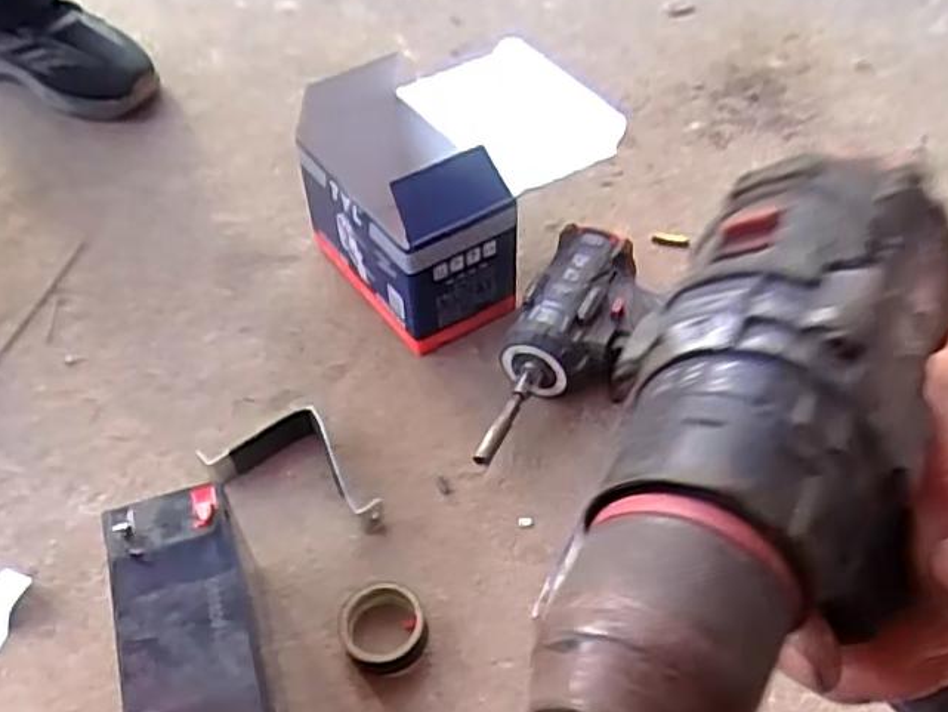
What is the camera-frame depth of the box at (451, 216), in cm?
65.0
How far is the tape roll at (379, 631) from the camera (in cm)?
50.9
